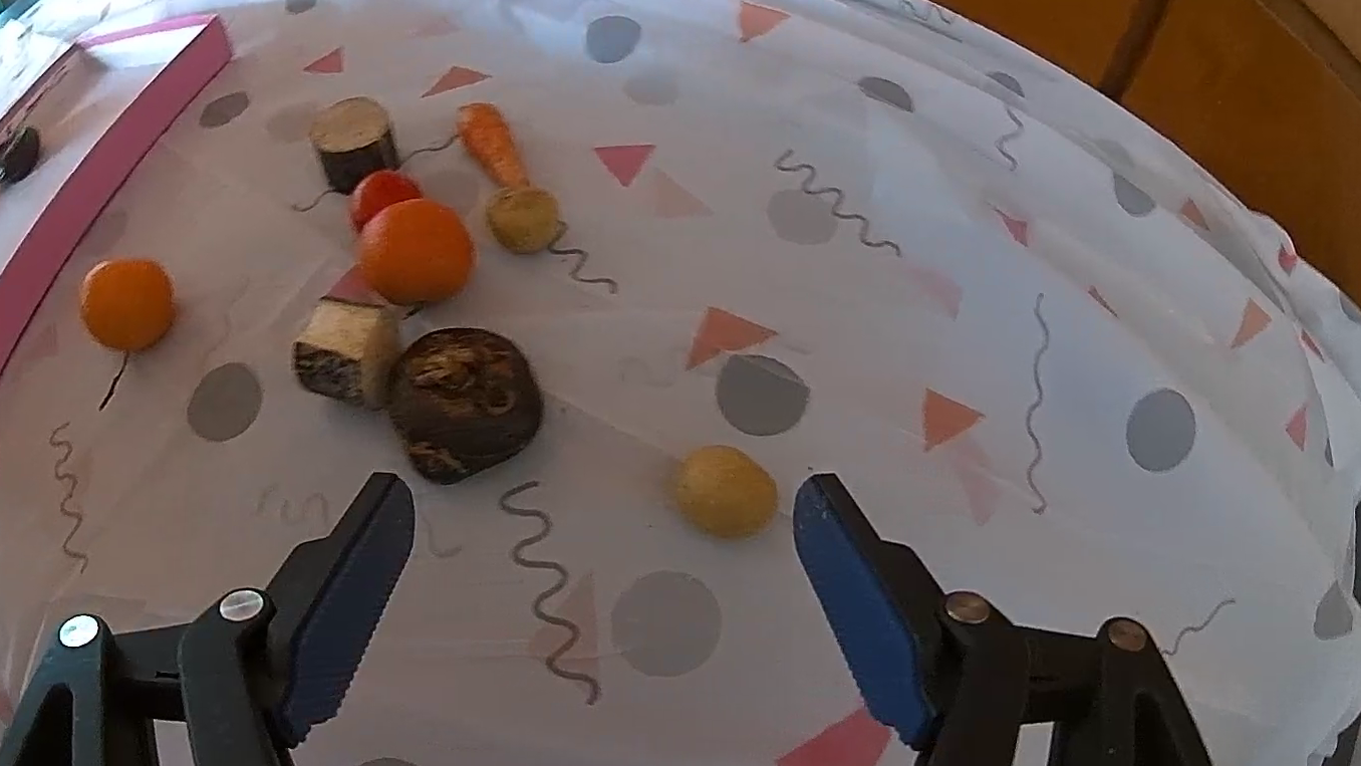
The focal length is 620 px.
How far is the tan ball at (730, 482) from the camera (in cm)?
17.8
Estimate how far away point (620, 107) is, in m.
0.28
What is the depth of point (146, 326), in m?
0.19
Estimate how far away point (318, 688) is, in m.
0.07
